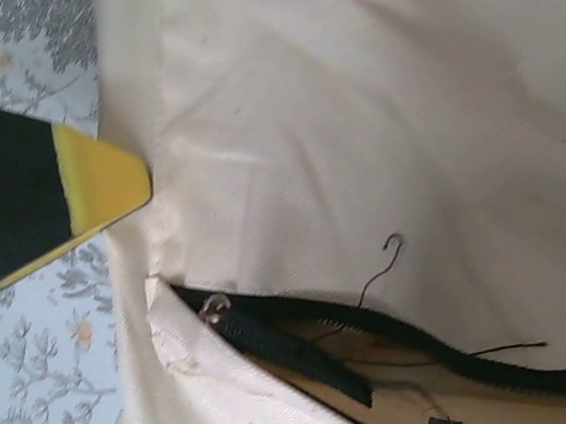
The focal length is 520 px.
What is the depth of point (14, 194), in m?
0.15
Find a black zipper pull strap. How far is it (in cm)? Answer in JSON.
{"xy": [246, 333], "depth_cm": 16.5}
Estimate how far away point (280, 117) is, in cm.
17.6
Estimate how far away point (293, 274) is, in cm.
17.0
